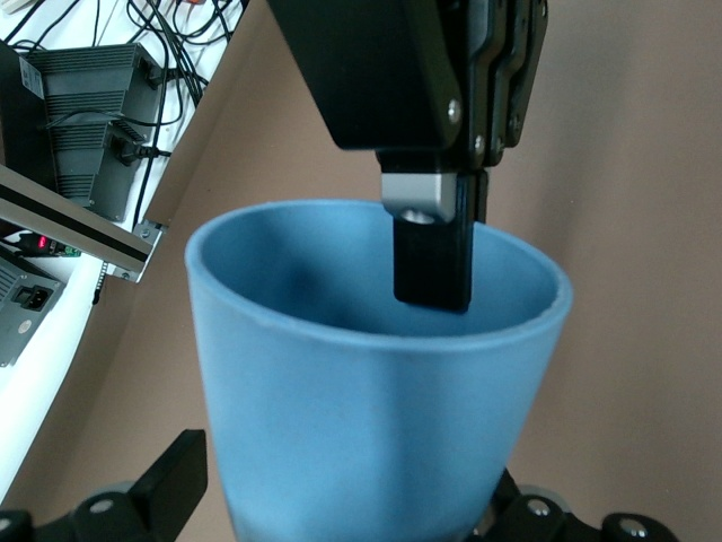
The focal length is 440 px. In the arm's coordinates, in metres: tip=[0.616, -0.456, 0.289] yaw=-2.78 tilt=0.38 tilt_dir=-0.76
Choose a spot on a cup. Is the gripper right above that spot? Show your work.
Cup: at (367, 412)
Where the gripper would land: (337, 441)
Offset right in the image ~ 0.026 m
Offset up in the image ~ 0.014 m
Image right, in the arm's axes = (cos(yaw), sin(yaw)) = (cos(-2.78), sin(-2.78)) = (-0.935, -0.354)
Image up, in the arm's axes = (-sin(yaw), cos(yaw)) = (0.354, -0.935)
Move = offset right * image right + offset up * image up = 0.026 * (-0.935, -0.354) + 0.014 * (0.354, -0.935) = (-0.019, -0.022) m
Target = tip + move = (0.616, -0.456) + (-0.019, -0.022) = (0.597, -0.478) m
Distance to move = sqrt((-0.019)**2 + (-0.022)**2) = 0.029 m
Lined up (within 0.02 m)? 0.029 >= 0.02, so no
